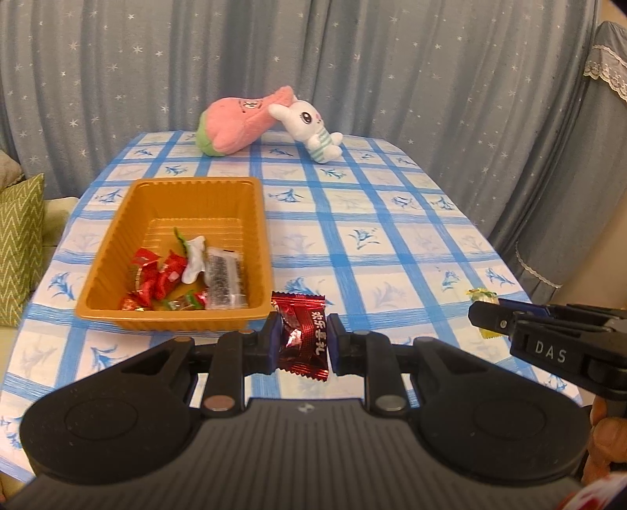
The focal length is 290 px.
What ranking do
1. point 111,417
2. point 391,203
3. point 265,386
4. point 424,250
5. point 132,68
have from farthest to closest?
point 132,68 → point 391,203 → point 424,250 → point 265,386 → point 111,417

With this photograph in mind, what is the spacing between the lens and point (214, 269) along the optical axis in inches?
13.35

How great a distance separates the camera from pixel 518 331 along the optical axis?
0.13m

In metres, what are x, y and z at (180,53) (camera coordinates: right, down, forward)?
(-0.363, -0.564, 0.654)

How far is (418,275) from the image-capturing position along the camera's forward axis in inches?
16.99

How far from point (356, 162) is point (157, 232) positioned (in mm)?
506

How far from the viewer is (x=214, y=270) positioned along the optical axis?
13.31 inches

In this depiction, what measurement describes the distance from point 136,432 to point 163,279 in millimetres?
313

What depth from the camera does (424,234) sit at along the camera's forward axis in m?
0.52

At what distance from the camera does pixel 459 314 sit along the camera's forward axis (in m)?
0.38

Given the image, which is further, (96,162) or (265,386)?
(96,162)

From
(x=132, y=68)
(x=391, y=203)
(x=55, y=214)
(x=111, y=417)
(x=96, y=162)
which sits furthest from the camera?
(x=96, y=162)

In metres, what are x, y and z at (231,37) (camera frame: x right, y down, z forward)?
(-0.221, -0.627, 0.686)

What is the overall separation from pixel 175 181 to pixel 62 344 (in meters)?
0.30

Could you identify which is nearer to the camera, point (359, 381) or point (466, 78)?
point (359, 381)

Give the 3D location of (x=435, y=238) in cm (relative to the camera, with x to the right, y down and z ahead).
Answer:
(24.5, -1.9, 51.4)

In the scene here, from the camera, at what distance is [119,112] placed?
0.72 metres

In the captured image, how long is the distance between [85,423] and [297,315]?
0.416 ft

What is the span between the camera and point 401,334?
1.130ft

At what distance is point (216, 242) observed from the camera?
42.9cm

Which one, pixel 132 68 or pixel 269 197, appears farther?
pixel 132 68

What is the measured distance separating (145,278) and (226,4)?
77.2 cm

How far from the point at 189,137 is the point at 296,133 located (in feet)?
1.09
